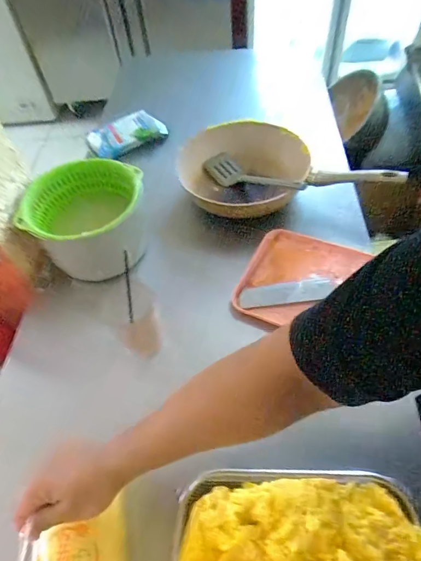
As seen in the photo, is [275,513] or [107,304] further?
[107,304]

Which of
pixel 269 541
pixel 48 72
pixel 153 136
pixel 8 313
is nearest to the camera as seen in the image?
pixel 269 541

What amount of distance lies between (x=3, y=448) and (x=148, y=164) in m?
0.825

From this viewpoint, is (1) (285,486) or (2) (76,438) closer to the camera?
(1) (285,486)

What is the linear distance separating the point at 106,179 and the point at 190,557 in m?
0.656

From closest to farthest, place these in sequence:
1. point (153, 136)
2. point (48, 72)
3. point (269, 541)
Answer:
point (269, 541) → point (153, 136) → point (48, 72)

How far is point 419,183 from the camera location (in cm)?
108.1

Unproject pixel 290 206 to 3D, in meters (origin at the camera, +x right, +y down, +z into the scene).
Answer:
(0.165, -0.152, 0.768)

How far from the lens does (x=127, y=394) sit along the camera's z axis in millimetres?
827

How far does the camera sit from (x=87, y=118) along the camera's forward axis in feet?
8.590

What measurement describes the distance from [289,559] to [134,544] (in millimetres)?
266

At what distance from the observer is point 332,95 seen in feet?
4.634

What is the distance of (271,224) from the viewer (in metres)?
0.805

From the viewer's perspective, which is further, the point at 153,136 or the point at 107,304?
the point at 153,136

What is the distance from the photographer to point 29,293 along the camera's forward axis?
760 millimetres

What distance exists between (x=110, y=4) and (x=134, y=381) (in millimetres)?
2237

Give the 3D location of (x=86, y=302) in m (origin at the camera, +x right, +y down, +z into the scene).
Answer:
(-0.262, 0.046, 0.783)

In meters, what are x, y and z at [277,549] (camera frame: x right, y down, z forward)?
(0.076, 0.306, 0.421)

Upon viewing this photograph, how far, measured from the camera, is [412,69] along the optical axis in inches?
41.94

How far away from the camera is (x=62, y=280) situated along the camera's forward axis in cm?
76.1

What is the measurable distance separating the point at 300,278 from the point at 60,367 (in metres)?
0.540

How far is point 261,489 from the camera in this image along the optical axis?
464 mm

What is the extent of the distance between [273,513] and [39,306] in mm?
586
